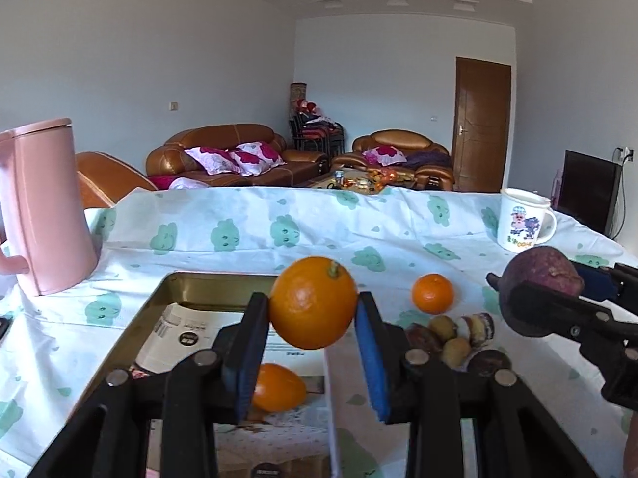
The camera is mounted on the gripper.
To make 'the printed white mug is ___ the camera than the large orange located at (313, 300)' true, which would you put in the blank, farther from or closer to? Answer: Farther from.
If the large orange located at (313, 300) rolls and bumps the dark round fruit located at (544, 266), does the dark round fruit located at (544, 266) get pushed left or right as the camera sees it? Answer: Right.
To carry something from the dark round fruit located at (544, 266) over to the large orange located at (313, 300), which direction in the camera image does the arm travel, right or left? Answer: Left.
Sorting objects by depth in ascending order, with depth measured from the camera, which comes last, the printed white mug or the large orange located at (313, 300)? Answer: The printed white mug.
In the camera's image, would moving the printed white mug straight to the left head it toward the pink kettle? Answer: Yes.
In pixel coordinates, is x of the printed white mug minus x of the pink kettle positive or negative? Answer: Positive.
